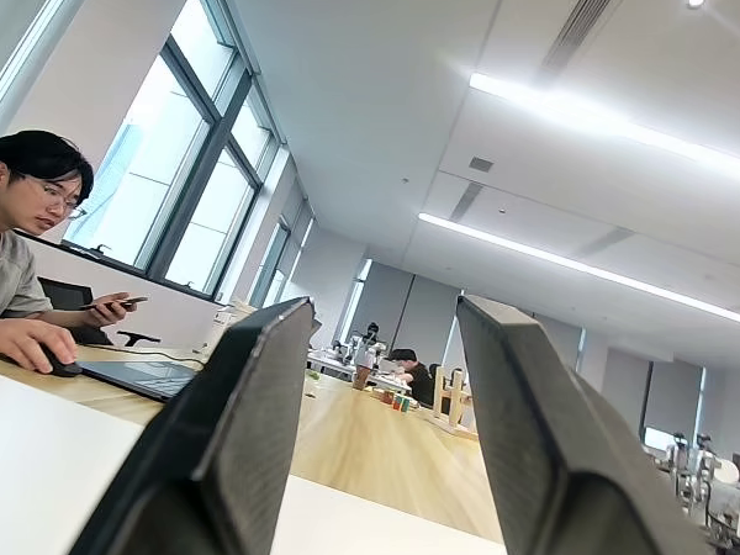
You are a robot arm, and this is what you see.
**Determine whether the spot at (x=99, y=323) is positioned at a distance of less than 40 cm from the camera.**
Nope

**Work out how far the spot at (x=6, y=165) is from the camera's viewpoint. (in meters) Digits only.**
0.817

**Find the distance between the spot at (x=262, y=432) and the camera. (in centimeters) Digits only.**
6.7

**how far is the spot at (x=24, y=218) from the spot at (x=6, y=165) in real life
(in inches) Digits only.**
4.5

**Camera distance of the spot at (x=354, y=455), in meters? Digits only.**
0.586

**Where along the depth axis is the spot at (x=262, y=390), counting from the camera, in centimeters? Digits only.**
6.7

